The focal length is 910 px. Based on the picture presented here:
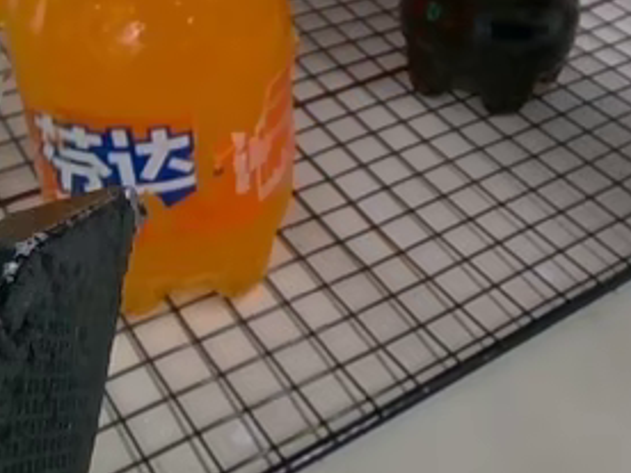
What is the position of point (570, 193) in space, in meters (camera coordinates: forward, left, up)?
(0.272, -0.078, 0.014)

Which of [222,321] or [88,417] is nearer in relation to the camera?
[88,417]

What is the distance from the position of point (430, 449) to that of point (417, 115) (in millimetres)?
131

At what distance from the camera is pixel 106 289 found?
9.5cm

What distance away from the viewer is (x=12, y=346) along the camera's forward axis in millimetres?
72

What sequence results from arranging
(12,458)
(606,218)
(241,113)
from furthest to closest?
(606,218), (241,113), (12,458)

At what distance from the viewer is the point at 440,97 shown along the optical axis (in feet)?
1.013

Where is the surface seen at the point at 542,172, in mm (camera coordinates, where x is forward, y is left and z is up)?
(280, -72, 20)

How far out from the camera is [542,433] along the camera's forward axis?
0.208 metres

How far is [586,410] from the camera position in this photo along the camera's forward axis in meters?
0.213

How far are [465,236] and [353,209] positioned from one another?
34 mm

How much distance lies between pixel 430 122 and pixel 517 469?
0.434ft

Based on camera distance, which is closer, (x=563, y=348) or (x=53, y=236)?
(x=53, y=236)

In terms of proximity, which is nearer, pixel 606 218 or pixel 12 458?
pixel 12 458

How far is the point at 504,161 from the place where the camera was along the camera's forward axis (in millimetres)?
283

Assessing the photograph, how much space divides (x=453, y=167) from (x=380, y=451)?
10.7 cm

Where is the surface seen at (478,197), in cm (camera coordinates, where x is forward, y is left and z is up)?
(27.0, -4.9, 1.2)

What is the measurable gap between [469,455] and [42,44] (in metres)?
0.128

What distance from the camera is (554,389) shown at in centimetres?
21.7

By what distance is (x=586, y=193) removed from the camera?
10.73 inches

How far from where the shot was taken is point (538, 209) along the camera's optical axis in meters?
0.267

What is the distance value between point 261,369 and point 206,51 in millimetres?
79

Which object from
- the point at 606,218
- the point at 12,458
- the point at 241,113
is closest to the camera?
the point at 12,458
